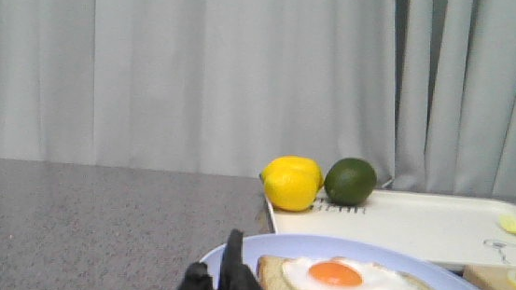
Please work out how wide the lemon @ x=290, y=188 is. [cm]
Answer: 7.3cm.
dist the lemon @ x=290, y=188 to the white tray @ x=452, y=231? [cm]
Answer: 21.2cm.
